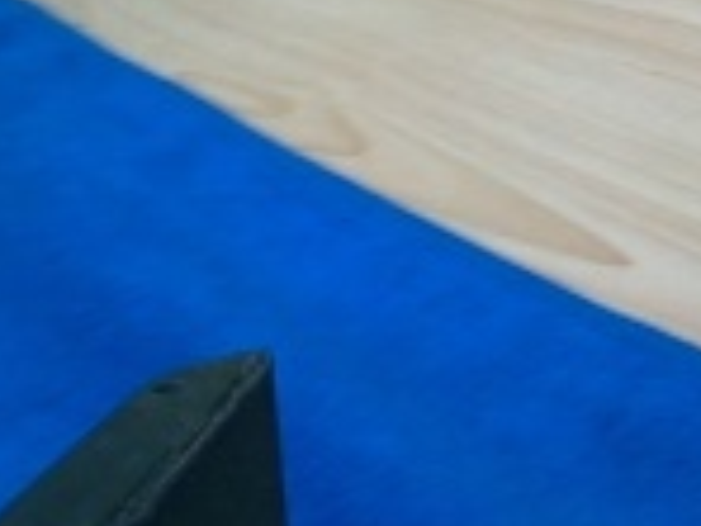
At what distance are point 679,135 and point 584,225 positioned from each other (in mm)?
34

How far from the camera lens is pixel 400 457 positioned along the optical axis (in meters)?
0.196

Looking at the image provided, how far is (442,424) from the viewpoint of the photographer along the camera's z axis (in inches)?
7.80

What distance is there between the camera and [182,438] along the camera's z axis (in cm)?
8.5

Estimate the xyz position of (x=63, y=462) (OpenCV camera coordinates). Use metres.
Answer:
(-0.021, 0.015, 0.082)

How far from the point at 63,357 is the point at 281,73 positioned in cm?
9.1

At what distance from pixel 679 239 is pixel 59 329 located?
0.134 m

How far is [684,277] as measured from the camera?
0.675 feet

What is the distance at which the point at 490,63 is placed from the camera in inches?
10.23

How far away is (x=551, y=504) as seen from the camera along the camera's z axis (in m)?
0.181

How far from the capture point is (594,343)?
0.659ft

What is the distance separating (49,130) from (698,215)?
16.2cm

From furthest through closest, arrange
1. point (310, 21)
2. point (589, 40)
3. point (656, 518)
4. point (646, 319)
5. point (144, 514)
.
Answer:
point (310, 21) > point (589, 40) > point (646, 319) > point (656, 518) > point (144, 514)

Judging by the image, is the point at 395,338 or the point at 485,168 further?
the point at 485,168

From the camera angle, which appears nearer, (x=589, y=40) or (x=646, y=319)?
(x=646, y=319)

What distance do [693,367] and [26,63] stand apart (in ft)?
0.647

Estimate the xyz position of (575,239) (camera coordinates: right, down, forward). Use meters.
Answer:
(0.049, -0.005, 0.219)

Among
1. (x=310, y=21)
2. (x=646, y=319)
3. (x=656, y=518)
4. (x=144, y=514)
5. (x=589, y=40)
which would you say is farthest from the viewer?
(x=310, y=21)

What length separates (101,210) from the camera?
0.258 m

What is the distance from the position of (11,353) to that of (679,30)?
0.560 ft

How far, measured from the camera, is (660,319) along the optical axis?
201 mm

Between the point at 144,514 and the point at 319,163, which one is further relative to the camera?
the point at 319,163

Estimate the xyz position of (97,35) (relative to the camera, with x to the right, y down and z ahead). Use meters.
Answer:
(-0.065, -0.060, 0.303)
